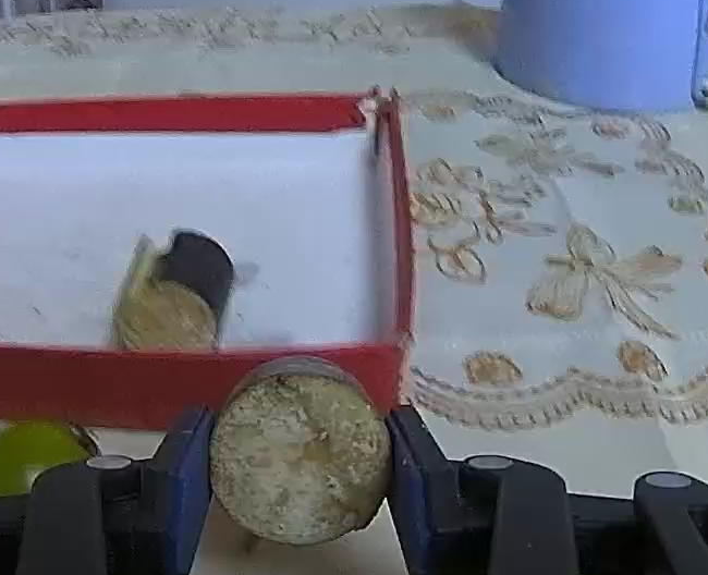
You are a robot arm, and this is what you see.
Depth estimate for the surface at (x=132, y=219), please. (in inches) Tell me briefly.
Answer: Depth: 13.4 inches.
Quick one: the surface at (x=265, y=190) nearer the lens than the surface at (x=488, y=337)? Reply YES or NO.
Answer: NO.
Is the surface at (x=166, y=155) nearer the camera than the surface at (x=136, y=546), or is it the reverse? Answer in a sentence.
Answer: The surface at (x=136, y=546) is closer to the camera.
